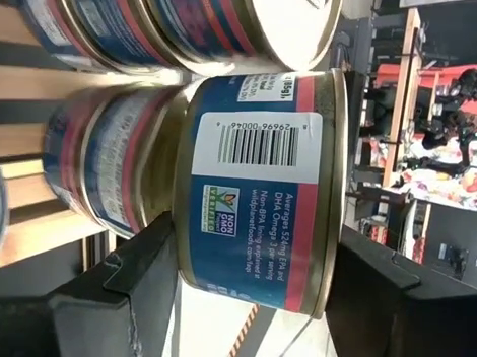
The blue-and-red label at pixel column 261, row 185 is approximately 3.8 cm in width.
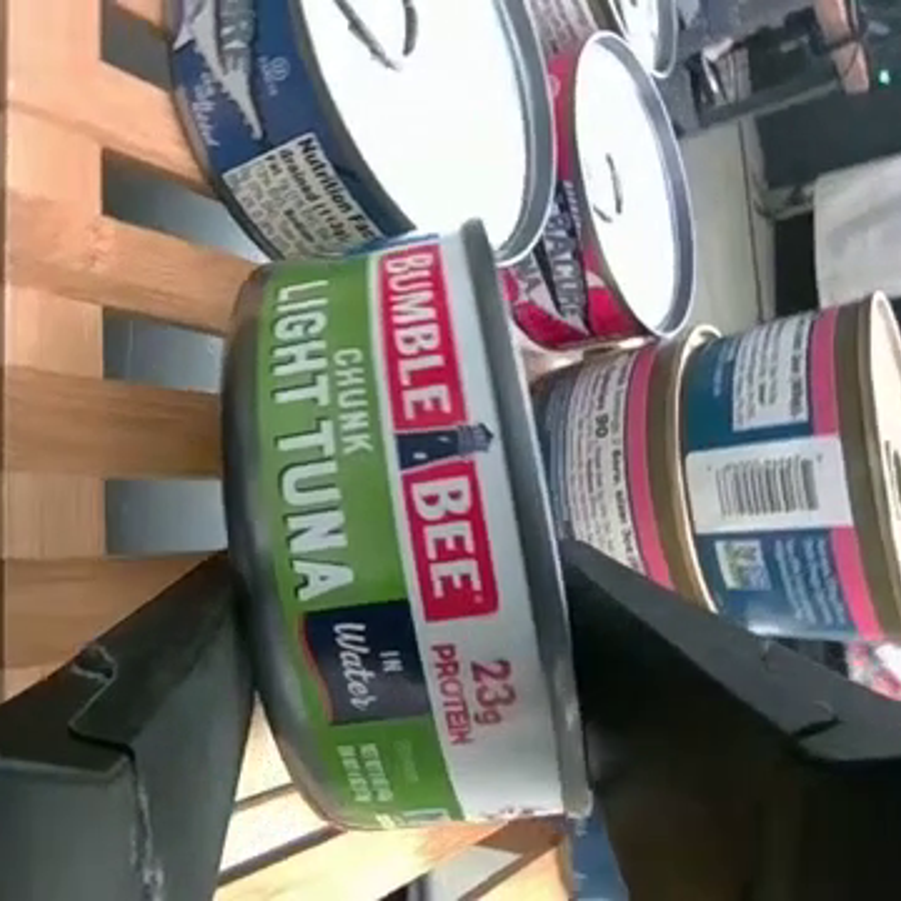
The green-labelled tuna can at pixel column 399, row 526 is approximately 3.3 cm in width.
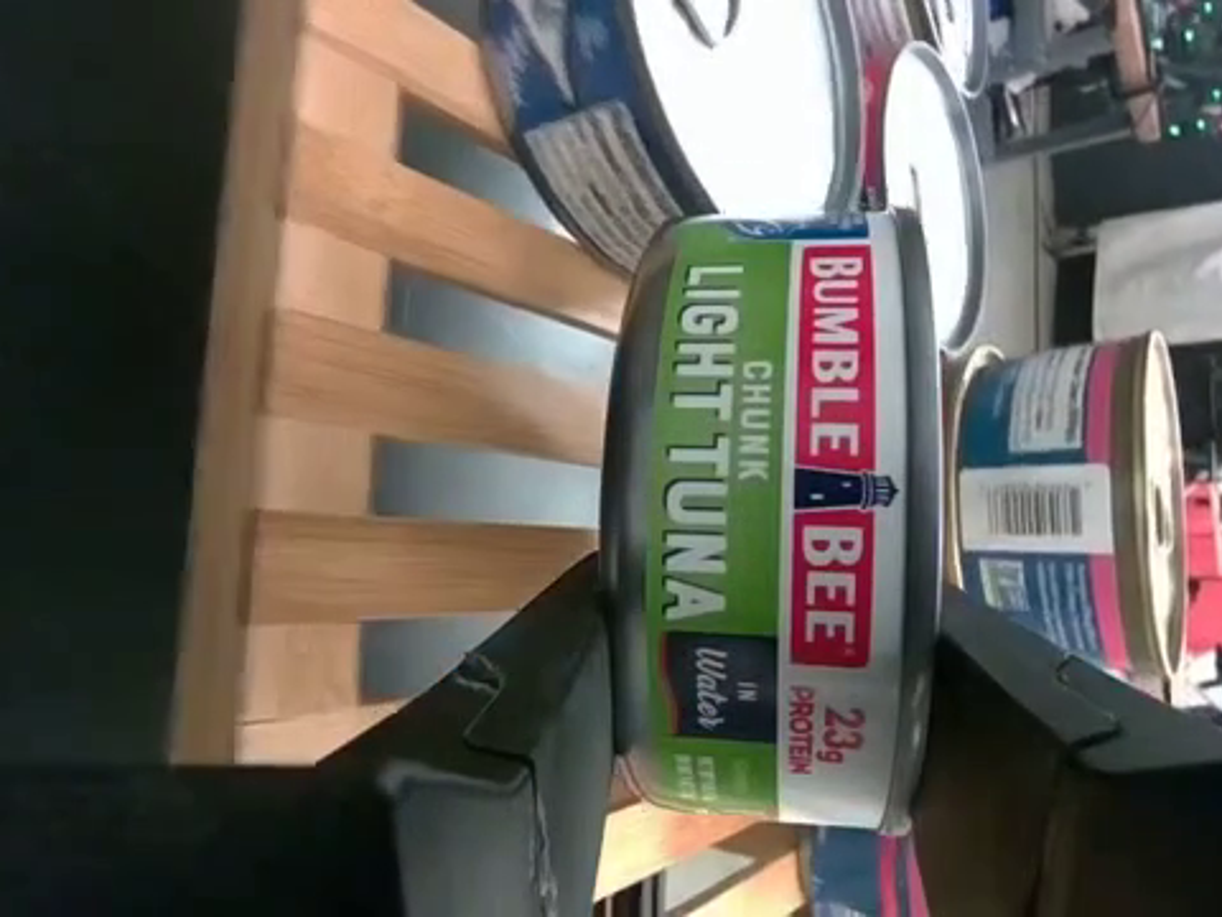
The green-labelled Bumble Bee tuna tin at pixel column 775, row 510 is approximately 3.4 cm in width.
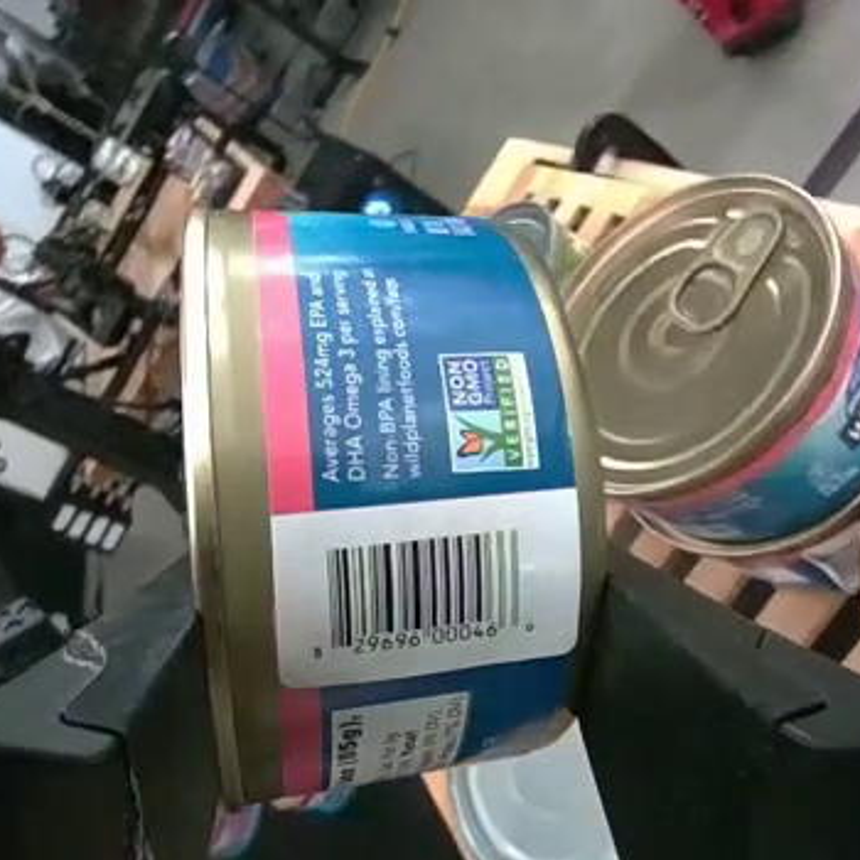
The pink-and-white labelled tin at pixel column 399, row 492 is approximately 4.5 cm in width.
